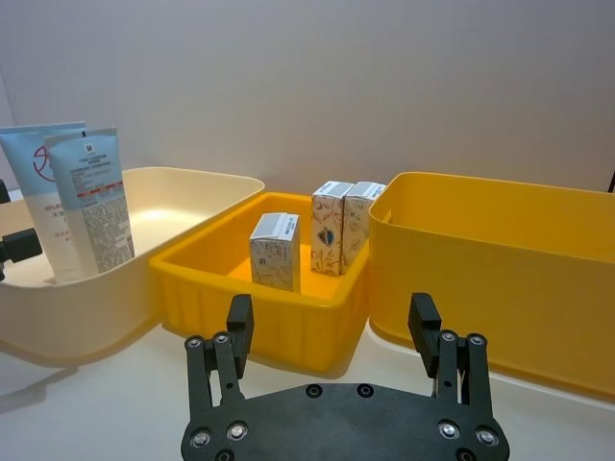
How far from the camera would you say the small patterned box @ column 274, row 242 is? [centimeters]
30.7 centimeters
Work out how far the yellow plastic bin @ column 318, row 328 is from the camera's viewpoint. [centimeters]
29.3 centimeters
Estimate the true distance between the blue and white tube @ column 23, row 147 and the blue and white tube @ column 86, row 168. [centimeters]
8.1 centimeters
